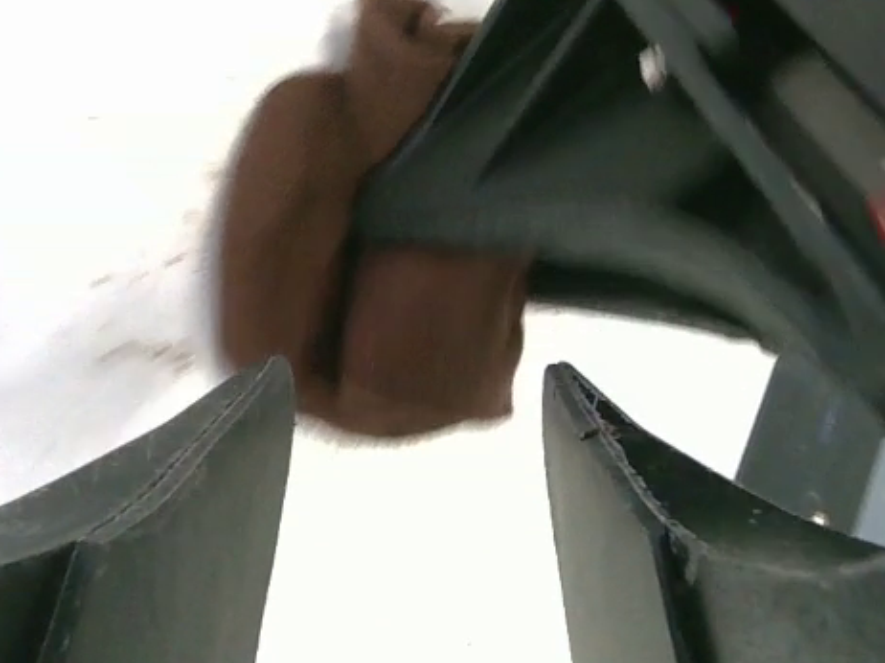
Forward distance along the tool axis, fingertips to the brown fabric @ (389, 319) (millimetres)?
About 27 mm along the axis.
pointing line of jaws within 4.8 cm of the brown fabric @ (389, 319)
yes
